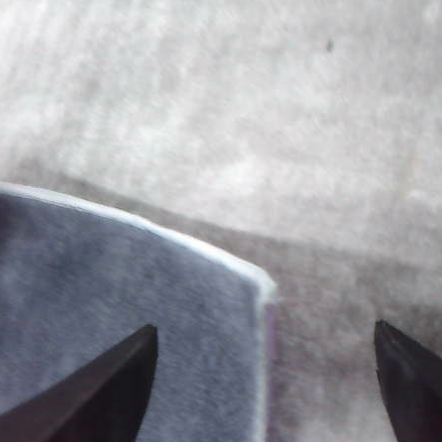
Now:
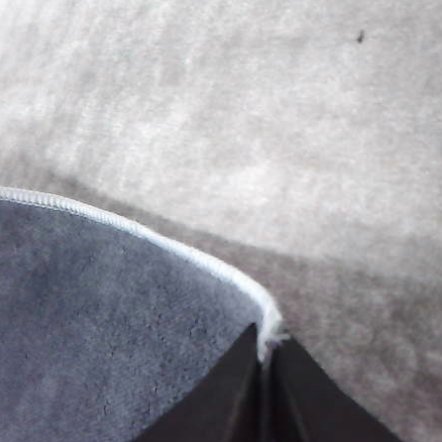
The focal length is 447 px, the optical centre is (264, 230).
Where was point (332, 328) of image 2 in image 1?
[308, 296]
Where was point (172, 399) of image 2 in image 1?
[177, 365]
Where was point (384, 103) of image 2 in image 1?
[349, 103]
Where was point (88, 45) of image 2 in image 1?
[92, 56]
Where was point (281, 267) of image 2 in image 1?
[267, 247]
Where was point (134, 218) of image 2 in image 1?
[137, 212]
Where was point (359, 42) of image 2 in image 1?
[328, 50]
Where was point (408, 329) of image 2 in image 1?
[369, 292]
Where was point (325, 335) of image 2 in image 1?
[303, 302]
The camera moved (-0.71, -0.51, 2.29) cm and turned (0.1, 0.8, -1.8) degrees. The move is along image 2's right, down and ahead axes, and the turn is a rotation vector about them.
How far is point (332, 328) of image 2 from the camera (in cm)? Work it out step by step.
Same point in image 1: (308, 296)
Lens distortion: small
Corrected for the turn = (308, 296) rotated by (-0.1, -0.8, 1.8) degrees = (300, 298)
Parallax in x = 300 - 332 = -32 px
Pixels from centre = 300 - 264 = 36 px
Depth = (focal length * move right - pixels from centre * move ahead) / parallax = (447 * (-0.71) - 36 * 2.29) / (-32) = (-317.37 - 82.44) / (-32) = -399.81 / (-32) = 12.5 cm
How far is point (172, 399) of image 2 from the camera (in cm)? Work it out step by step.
Same point in image 1: (177, 365)
Lens distortion: small
Corrected for the turn = (177, 365) rotated by (-0.1, -0.8, 1.8) degrees = (166, 363)
Parallax in y = 363 - 399 = -36 px
Pixels from centre = 363 - 230 = 133 px
Depth = (focal length * move down - pixels from centre * move ahead) / parallax = (447 * (-0.51) - 133 * 2.29) / (-36) = (-227.97 - 304.57) / (-36) = -532.54 / (-36) = 14.8 cm
